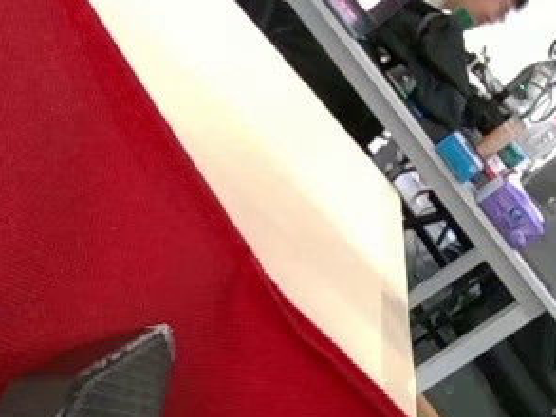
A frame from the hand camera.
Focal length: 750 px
viewer distance to the surface at (346, 54) ... 107.2 centimeters
depth at the surface at (532, 270) ... 104.3 centimeters
the surface at (272, 323) distance to camera ... 12.4 centimeters
more distant: the surface at (241, 40) or the surface at (82, 23) ... the surface at (241, 40)
the surface at (10, 309) distance from lens ... 10.0 centimeters
camera-to-surface at (203, 222) distance ... 13.0 centimeters
the surface at (203, 222) / the surface at (532, 270) distance ... 99.2 centimeters
